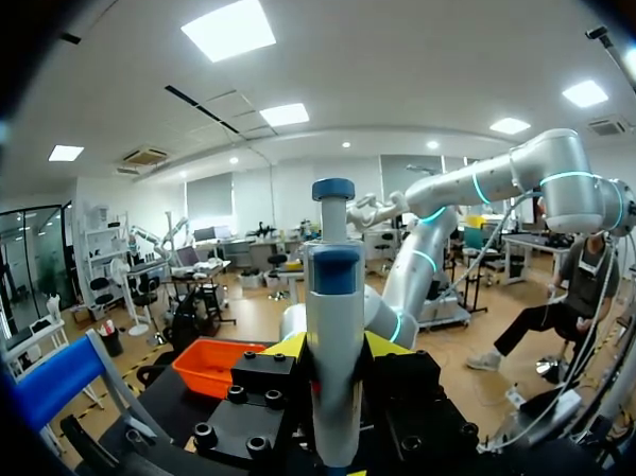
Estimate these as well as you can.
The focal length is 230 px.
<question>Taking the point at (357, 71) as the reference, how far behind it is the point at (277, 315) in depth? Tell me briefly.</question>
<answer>It's 2.5 ft farther away.</answer>
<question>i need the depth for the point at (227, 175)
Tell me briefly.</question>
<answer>About 16.9 ft from the camera.</answer>
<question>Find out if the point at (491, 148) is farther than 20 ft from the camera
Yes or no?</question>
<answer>no</answer>
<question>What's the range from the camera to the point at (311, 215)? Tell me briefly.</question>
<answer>Its depth is about 16.9 ft.</answer>
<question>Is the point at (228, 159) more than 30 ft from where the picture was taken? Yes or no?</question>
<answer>no</answer>
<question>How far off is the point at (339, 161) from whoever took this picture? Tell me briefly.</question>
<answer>That's 16.4 ft.</answer>
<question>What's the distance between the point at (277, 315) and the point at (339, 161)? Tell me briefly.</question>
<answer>It's about 12.3 ft.</answer>
